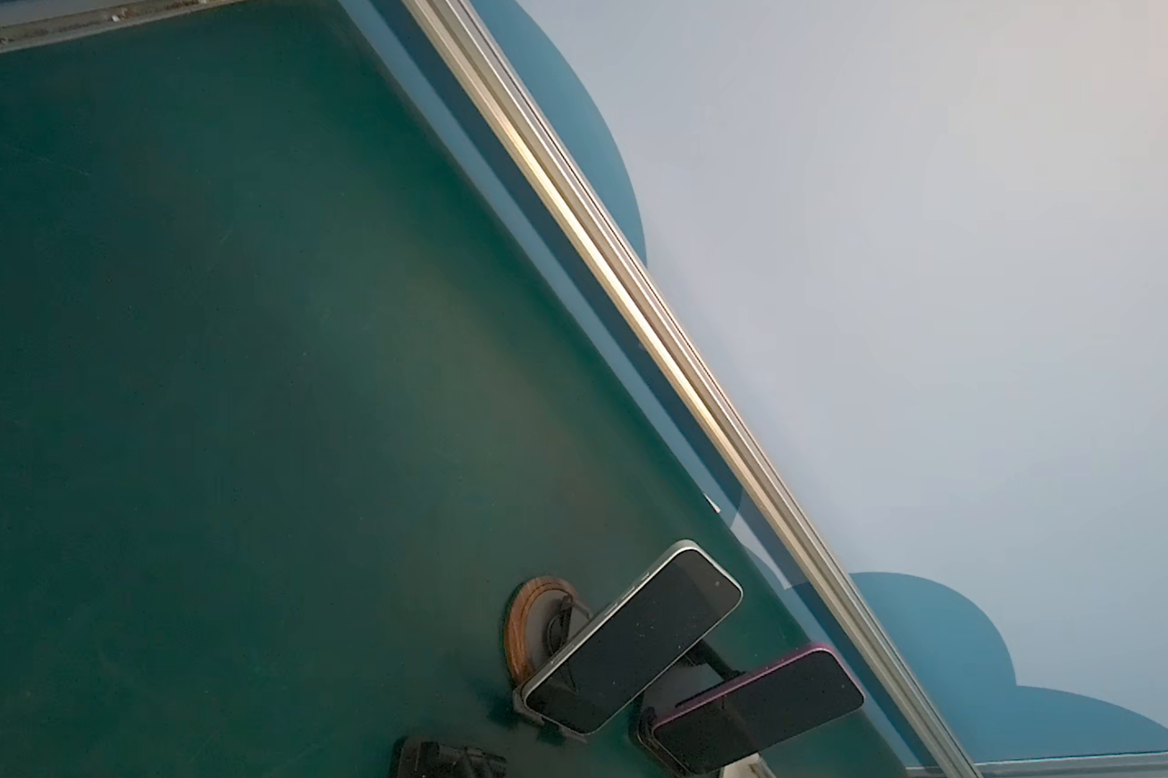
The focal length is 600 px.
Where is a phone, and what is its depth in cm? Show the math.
Pixel: (680, 599)
Edge pixels: (544, 722), (717, 565)
Size in the image = sqrt((717 - 544)^2 + (722 - 565)^2) = 234 px
Real size: about 14.5 cm
Distance = focal length * real size / size in the image = 600 * 14.5 / 234 = 37.2 cm
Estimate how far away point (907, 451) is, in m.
0.564
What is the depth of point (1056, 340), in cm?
46.7
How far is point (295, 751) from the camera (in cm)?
28.3
